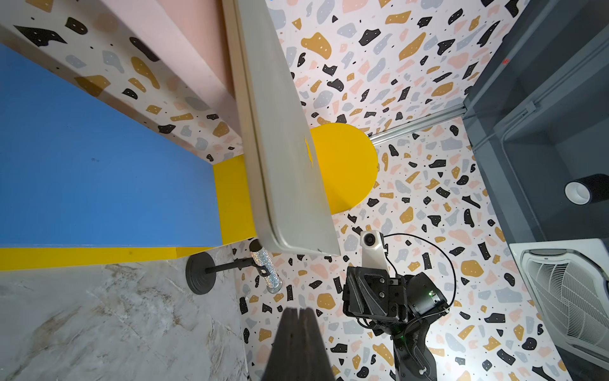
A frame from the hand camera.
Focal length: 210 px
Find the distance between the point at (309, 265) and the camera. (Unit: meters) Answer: 0.792
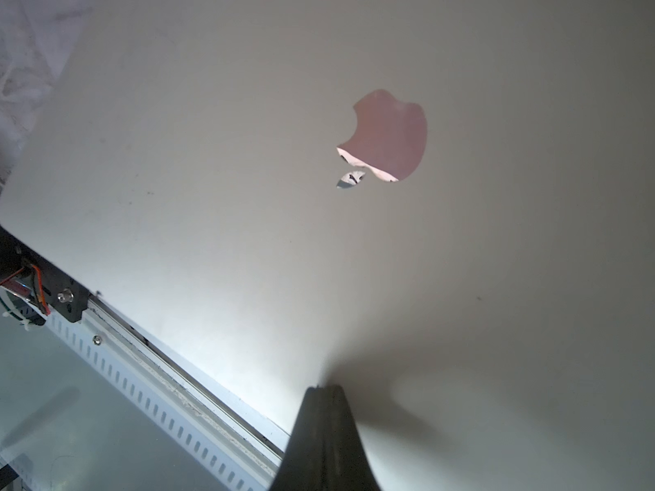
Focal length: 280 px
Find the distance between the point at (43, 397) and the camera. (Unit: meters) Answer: 0.366
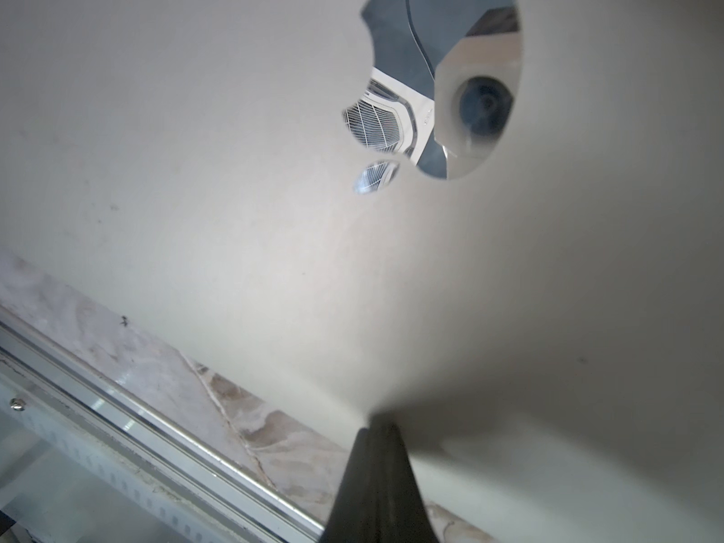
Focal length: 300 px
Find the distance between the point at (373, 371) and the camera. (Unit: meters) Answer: 0.086
